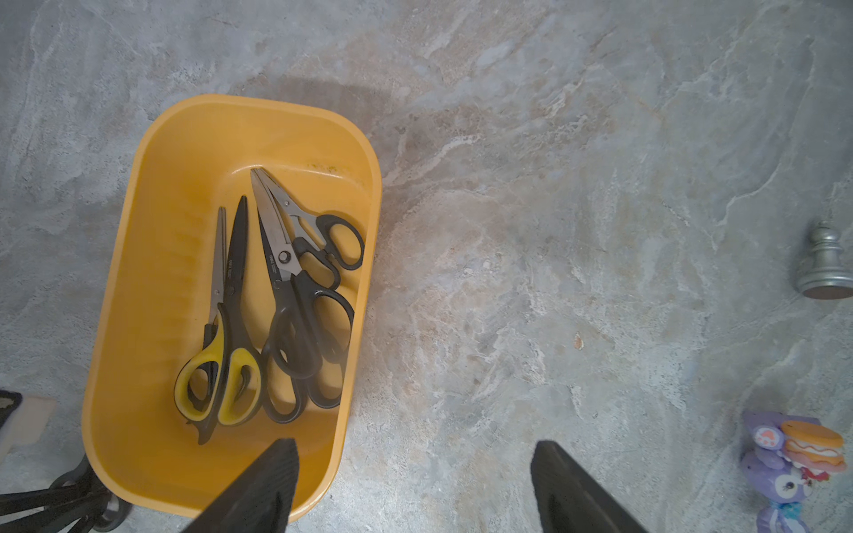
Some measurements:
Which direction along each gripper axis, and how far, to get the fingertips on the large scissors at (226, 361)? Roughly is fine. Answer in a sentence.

The hand-frame displacement from the fingertips to the large scissors at (226, 361) is 15cm left, 7cm down and 12cm forward.

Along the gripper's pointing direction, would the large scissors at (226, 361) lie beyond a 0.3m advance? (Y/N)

N

